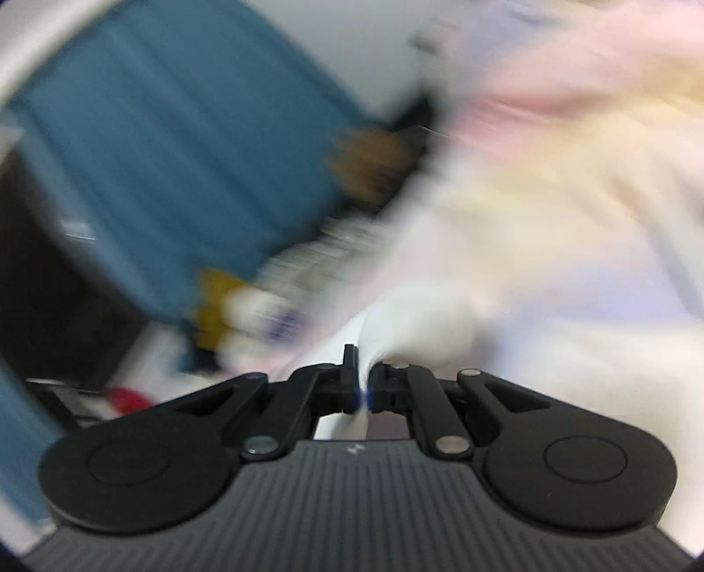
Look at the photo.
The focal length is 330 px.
Compute the depth of the spot at 524,454 in camera coordinates. I need it in centimeters. Tell me briefly. Approximately 5 cm.
Compute the depth of the spot at 582,368 in camera coordinates. I need it in centimeters. Tell me briefly. Approximately 16 cm.
Compute the depth of the spot at 302,320 in camera coordinates. I need it in centimeters. Tell me briefly. Approximately 87 cm.
Compute the depth of the spot at 407,254 in camera coordinates. I need it in centimeters. Tell me briefly. Approximately 40 cm.
Compute the depth of the spot at 482,235 in camera coordinates. I need it in centimeters. Tell me briefly. Approximately 31 cm.
Compute the depth of the spot at 146,123 in camera coordinates. I need it in centimeters. Tell me briefly. Approximately 121 cm.
Is the separation between the spot at 104,408 and the camera under 40 cm? True or false? False
Measure the straight-line distance from the spot at 582,368 to the spot at 482,235. I need it in centimeters. Tell me briefly. Somewhere around 19 cm.
